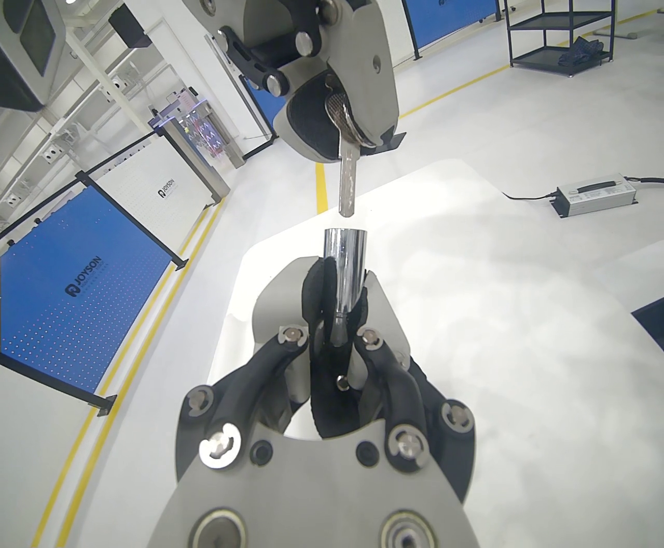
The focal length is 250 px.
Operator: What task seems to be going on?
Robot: Two robot grippers seem to be lining up a key-like metal piece with a shiny cylinder, perhaps to insert it.
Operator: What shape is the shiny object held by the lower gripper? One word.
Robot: Cylinder
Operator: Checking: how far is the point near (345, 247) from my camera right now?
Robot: 12 centimetres
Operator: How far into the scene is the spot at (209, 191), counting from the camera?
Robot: 370 centimetres
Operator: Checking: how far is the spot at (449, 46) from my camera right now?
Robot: 349 centimetres
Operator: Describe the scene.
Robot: Two robot grippers face each other above a white surface, one with a shiny metal cylinder and the other with a thin silver piece that looks like a key. Around them is a bright room with a pale floor, yellow floor lines and blue and white partitions. A black shelf rack and a silver box with black cables are on the right.
